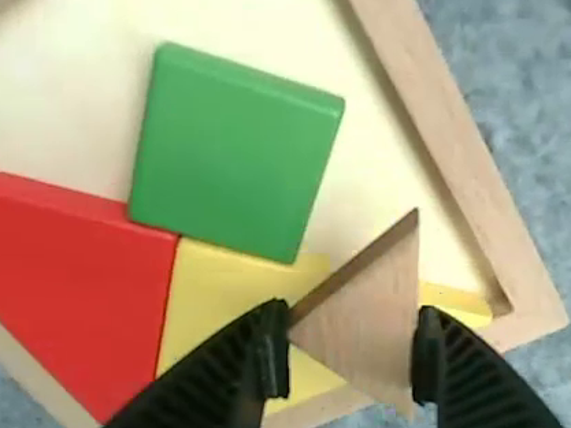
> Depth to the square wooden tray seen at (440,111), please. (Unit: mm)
113 mm
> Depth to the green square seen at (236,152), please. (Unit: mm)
117 mm
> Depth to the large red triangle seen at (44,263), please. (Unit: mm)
129 mm
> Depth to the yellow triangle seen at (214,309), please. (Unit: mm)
133 mm
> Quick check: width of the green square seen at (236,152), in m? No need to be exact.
0.03 m
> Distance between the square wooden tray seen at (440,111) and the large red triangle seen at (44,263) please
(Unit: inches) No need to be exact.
3 in
